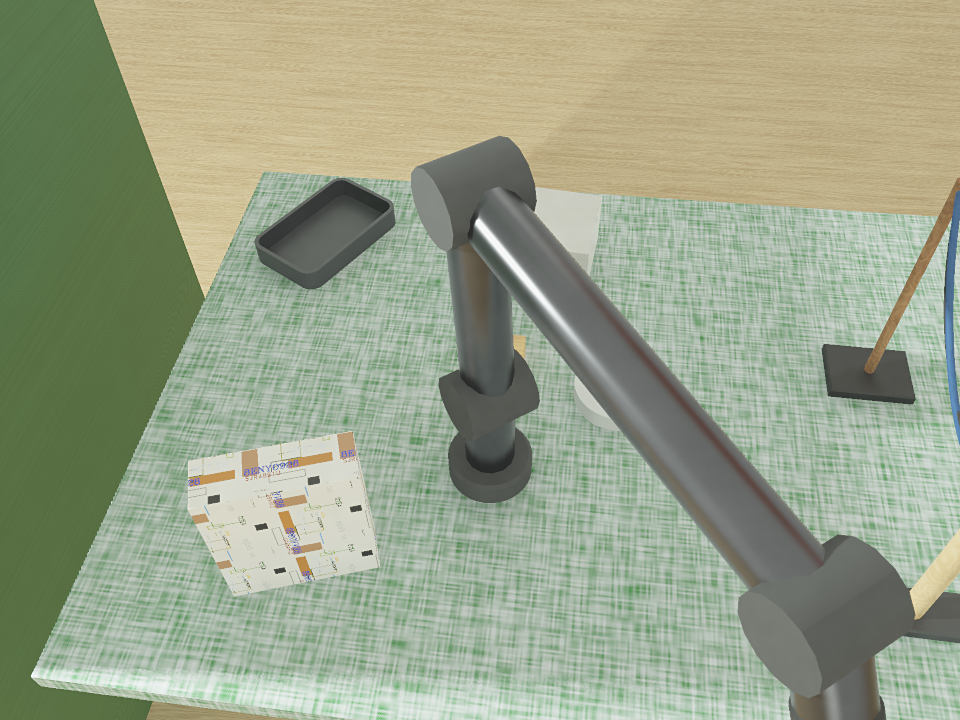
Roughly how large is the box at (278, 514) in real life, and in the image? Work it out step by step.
Physical span ≈ 16.1 cm
Opposite edges: (199, 530), (367, 497)
Span in the image = √((367 − 199)² + (530 − 497)²) = 171 px
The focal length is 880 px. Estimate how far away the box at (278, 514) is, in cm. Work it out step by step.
Depth = focal length × physical span / span in the image = 880 × 16.1 / 171 = 82.9 cm
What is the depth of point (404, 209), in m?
1.350
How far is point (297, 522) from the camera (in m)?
0.861
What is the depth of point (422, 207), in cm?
75.2
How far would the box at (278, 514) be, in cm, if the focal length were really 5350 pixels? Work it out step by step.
Depth = focal length × physical span / span in the image = 5350 × 16.1 / 171 = 503.7 cm
